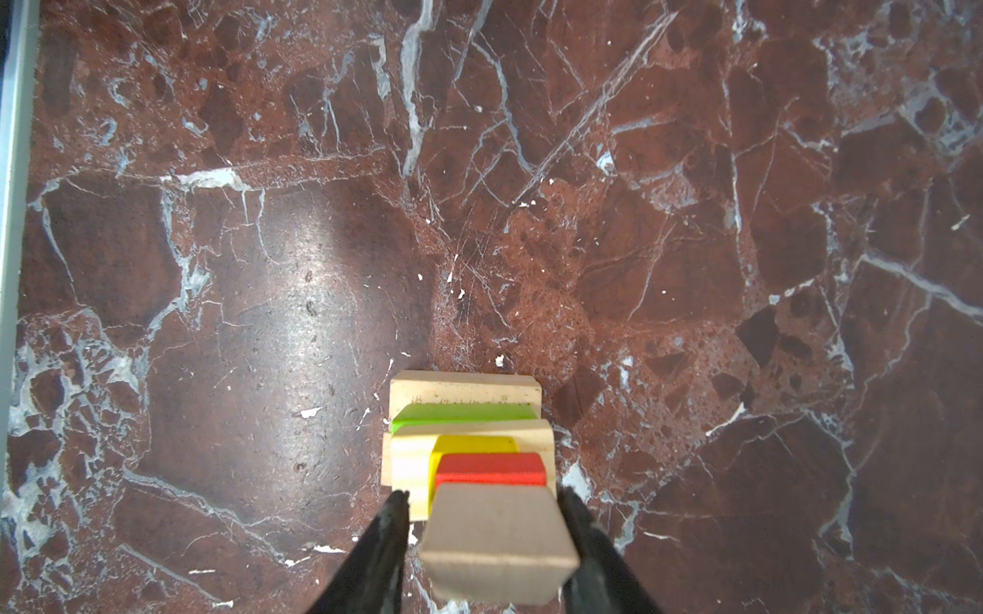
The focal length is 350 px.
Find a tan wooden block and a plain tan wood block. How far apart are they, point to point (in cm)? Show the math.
Tan wooden block: at (496, 551), depth ≈ 7.2 cm
Plain tan wood block: at (411, 444), depth ≈ 12.7 cm
Gap in the image plane ≈ 2.8 cm
Depth gap = 12.7 - 7.2 = 5.5 cm
Distance = √(gap in the image plane² + depth gap²) = √(2.8² + 5.5²) = 6.2 cm
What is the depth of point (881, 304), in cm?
19.7
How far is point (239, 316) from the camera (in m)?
0.204
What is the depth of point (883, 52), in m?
0.200
